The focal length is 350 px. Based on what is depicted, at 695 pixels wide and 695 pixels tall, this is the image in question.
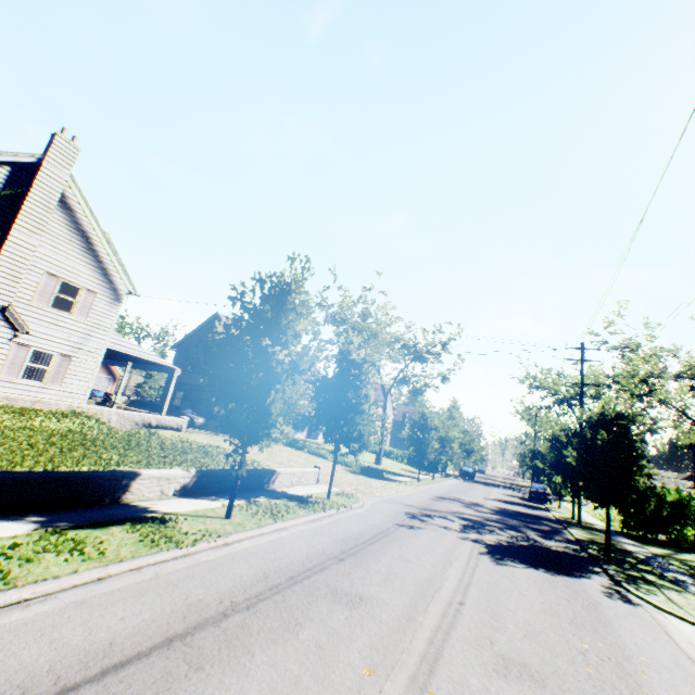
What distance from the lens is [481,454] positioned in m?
77.1

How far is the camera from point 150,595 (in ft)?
17.0

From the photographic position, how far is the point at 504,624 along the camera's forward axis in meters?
6.38

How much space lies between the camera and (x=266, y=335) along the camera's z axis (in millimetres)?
10461

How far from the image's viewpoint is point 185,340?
1490 inches

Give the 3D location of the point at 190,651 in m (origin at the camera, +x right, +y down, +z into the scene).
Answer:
(-1.88, 3.64, 4.17)

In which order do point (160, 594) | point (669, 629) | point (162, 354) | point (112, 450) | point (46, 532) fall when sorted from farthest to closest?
point (162, 354) → point (112, 450) → point (669, 629) → point (46, 532) → point (160, 594)

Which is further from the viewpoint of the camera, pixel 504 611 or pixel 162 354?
pixel 162 354

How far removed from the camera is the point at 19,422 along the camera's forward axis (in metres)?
14.6

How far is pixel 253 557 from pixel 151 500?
4.20 meters

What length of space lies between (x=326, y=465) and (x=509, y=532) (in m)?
14.0

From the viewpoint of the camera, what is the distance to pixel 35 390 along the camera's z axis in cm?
1628

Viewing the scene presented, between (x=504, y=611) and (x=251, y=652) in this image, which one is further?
(x=504, y=611)

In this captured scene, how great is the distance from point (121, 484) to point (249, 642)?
6488 millimetres

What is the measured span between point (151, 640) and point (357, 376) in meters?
11.0

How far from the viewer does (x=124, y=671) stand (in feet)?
12.1

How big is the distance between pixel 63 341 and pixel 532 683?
838 inches

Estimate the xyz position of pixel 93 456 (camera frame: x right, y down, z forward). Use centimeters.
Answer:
(-951, 409, 1303)

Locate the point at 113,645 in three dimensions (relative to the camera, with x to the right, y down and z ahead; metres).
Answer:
(-2.71, 3.45, 4.02)

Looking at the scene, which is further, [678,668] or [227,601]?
[678,668]

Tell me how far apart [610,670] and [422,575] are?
11.7 ft

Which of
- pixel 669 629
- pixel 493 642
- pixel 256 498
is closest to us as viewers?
pixel 493 642

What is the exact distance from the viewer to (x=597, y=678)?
5219mm
